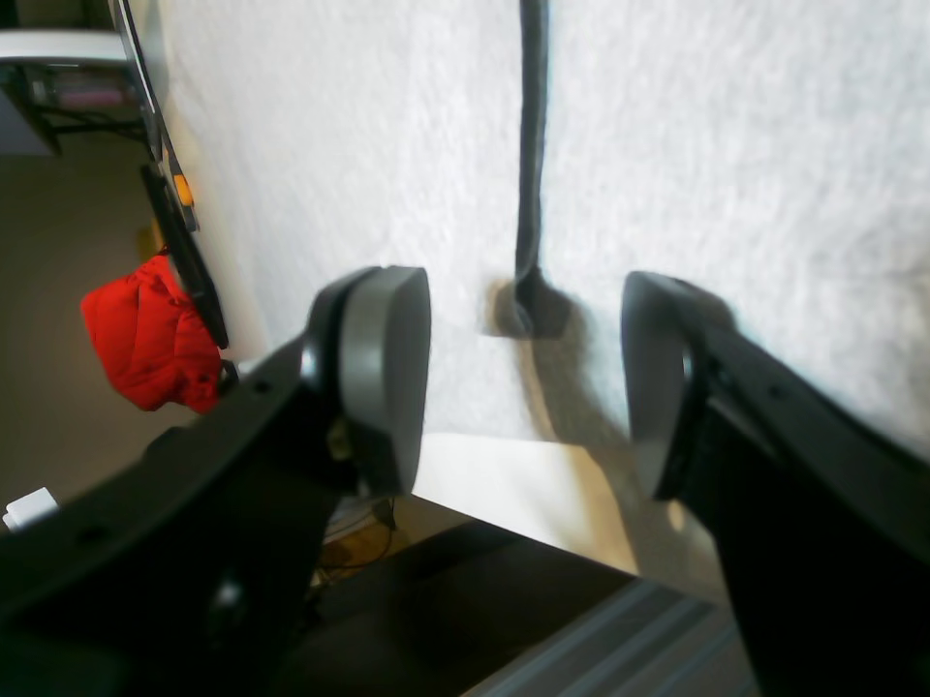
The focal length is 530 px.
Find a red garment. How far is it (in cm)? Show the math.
Location: (150, 334)
Edges: (118, 278), (186, 406)
Size in pixels = √((186 − 118)² + (406 − 278)²) = 145 px
Physical size ≈ 50.3 cm
Distance = focal length × physical size ÷ size in pixels = 530 × 50.3 ÷ 145 = 183.9 cm
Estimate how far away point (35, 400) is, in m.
2.643
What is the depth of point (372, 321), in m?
0.086
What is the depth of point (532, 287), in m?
0.145
